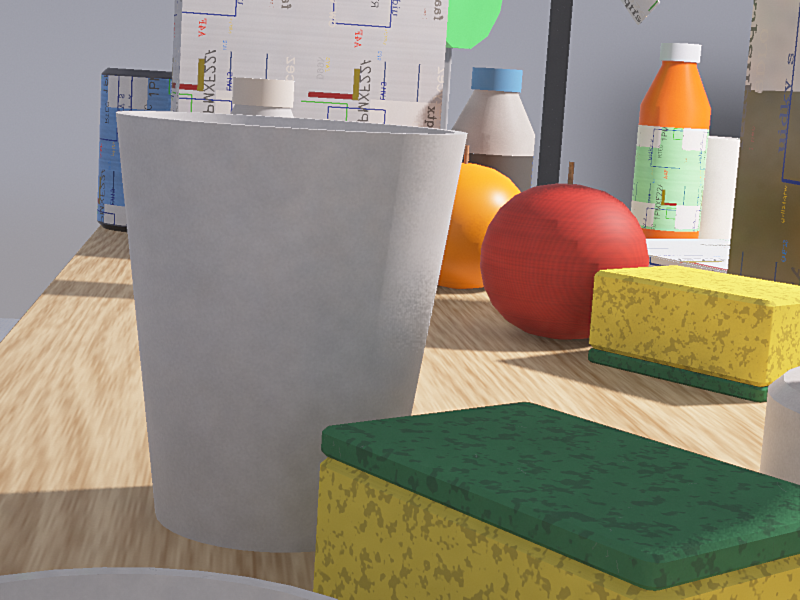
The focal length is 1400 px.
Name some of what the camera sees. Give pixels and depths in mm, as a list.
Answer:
- cup (275, 302): 313 mm
- bottle (672, 147): 1046 mm

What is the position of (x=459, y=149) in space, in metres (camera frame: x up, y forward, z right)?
(0.036, 0.334, 0.014)

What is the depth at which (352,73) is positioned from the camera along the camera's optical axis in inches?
32.45

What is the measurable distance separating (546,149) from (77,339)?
3290 mm

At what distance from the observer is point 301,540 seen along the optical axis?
0.33m

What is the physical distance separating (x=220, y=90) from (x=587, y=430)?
21.47 inches

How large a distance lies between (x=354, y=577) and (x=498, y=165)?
0.56 m

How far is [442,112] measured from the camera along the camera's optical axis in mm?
1065

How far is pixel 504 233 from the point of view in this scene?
0.62 meters

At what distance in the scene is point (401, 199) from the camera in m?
0.32

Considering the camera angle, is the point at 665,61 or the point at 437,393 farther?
the point at 665,61

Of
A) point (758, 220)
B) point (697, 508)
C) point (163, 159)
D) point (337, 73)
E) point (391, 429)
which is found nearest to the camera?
point (697, 508)

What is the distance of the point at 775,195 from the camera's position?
681mm

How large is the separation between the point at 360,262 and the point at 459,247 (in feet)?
1.43

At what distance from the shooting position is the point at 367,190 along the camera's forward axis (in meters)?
0.31

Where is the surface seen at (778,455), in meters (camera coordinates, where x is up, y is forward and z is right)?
(-0.042, 0.383, 0.103)

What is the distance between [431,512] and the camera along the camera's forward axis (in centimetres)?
26.5

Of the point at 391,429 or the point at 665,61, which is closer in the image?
the point at 391,429
